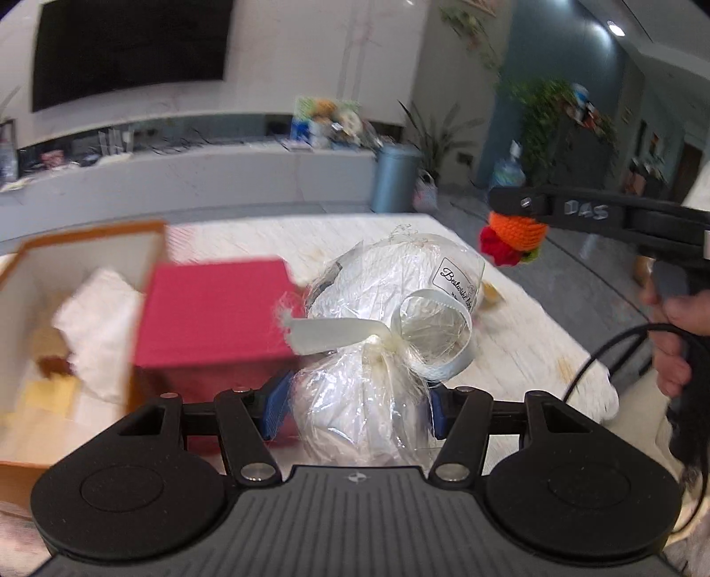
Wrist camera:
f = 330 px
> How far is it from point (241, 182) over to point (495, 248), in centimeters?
Approximately 165.7 centimeters.
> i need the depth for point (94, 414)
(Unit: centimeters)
Somewhere near 22.5 centimeters.
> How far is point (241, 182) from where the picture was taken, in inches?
I'd say 63.5 inches.
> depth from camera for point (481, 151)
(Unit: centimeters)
It's 237.3 centimeters away.
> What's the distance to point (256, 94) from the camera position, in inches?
Close to 61.6 inches.
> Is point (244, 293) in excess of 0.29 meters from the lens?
No
